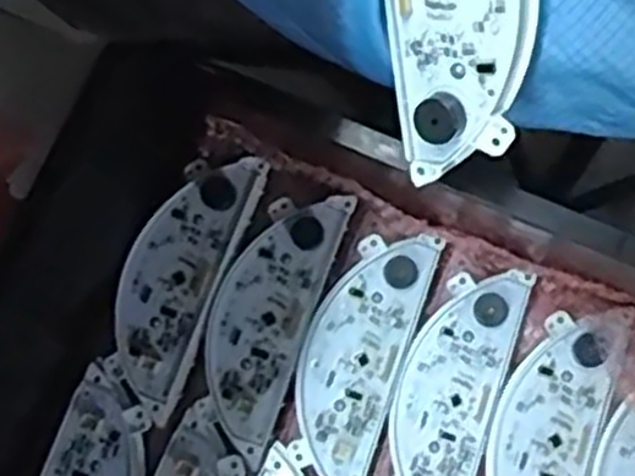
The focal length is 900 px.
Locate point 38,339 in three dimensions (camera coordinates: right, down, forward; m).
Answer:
(-0.174, 0.063, 0.592)

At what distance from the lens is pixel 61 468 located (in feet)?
1.995

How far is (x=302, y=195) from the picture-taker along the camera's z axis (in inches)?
24.20

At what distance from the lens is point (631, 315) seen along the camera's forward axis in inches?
22.39

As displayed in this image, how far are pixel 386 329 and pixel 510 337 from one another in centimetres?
8.1

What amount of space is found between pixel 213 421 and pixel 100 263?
12.6 centimetres

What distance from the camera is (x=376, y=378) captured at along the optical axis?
23.31 inches

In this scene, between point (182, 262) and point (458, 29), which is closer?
point (458, 29)

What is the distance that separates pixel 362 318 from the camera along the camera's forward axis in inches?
23.48

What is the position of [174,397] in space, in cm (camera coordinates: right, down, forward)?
(-9.2, 10.3, 60.7)

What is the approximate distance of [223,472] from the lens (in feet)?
1.947

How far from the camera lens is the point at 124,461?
604mm

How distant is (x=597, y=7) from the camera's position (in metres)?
0.381

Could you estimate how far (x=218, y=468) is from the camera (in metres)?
0.594

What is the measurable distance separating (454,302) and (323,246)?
0.094m

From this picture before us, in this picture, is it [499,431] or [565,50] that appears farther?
[499,431]

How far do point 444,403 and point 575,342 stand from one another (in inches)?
3.65

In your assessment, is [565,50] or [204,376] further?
[204,376]

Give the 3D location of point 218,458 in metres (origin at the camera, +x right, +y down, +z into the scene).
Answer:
(-0.062, 0.140, 0.595)

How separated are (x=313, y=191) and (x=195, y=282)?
0.322 ft

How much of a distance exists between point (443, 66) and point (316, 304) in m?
0.249
